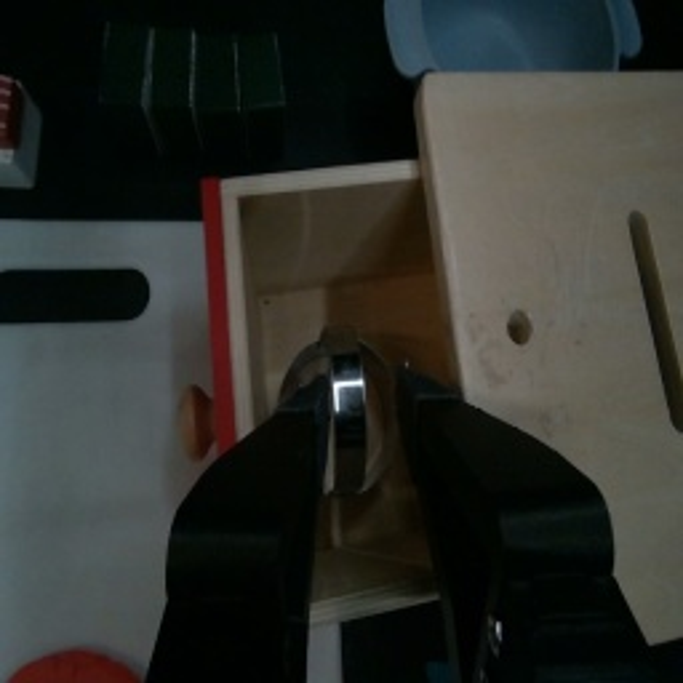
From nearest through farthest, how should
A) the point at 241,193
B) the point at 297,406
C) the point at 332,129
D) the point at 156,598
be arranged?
the point at 297,406, the point at 241,193, the point at 156,598, the point at 332,129

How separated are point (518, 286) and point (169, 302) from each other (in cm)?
17.4

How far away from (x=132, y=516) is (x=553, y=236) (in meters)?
0.205

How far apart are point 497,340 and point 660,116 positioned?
99mm

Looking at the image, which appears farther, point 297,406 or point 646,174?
point 646,174

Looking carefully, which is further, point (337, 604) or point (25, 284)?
point (25, 284)

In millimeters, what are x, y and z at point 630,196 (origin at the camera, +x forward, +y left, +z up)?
(149, -105, 39)

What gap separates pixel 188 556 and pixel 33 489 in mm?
177

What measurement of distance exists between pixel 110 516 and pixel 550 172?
221 millimetres

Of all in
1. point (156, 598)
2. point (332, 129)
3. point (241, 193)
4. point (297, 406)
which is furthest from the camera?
point (332, 129)

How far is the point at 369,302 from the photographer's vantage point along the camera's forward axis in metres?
0.233

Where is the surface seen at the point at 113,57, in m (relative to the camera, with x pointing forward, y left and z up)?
(0.212, 0.115, 0.109)

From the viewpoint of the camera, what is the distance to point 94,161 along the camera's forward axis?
0.768 feet

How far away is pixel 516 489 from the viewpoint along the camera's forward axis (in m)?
0.076

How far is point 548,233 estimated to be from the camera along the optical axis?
14.3 centimetres

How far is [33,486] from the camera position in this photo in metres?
0.198

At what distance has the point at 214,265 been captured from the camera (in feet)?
0.454

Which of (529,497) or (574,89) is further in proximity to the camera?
(574,89)

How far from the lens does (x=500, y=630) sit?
0.074 metres

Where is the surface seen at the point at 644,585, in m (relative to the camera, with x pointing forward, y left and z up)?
(0.124, -0.092, -0.055)

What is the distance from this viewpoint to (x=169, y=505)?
204 millimetres

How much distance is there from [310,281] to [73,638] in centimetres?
16.7

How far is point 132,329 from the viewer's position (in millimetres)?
218
